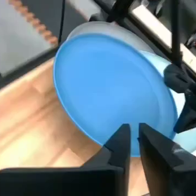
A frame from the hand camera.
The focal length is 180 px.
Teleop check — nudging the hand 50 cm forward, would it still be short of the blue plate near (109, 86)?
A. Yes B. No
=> B.
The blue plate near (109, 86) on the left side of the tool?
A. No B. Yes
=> B.
